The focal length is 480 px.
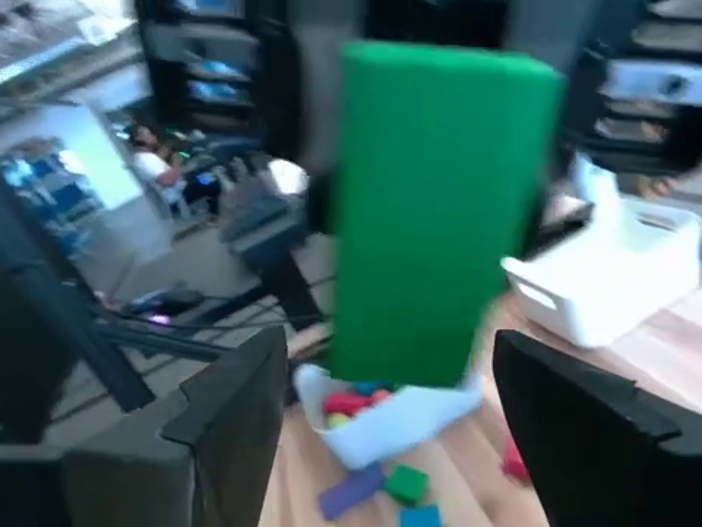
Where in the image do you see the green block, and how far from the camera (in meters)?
[443,212], 0.081 meters

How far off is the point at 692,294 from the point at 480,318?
60.3 centimetres

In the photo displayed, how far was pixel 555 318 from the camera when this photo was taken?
55.9 cm

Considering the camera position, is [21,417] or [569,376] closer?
[569,376]

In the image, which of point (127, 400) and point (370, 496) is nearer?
point (370, 496)

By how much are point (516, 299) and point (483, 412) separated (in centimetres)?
21.0

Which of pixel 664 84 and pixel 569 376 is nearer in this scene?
pixel 569 376

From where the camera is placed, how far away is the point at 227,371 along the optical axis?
0.082 metres

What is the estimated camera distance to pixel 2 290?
275.2 cm

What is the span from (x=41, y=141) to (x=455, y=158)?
5112mm

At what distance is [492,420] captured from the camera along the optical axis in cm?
51.4

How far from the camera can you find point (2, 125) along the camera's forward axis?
4130mm

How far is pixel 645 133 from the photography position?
0.160m

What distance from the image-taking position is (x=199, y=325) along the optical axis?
949mm

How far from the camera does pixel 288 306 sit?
3.343 ft

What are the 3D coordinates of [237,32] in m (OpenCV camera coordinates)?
(-0.036, -0.074, 0.151)

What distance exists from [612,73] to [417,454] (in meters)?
0.463

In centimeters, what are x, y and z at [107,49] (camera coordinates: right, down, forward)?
(-227.1, -199.8, 438.9)
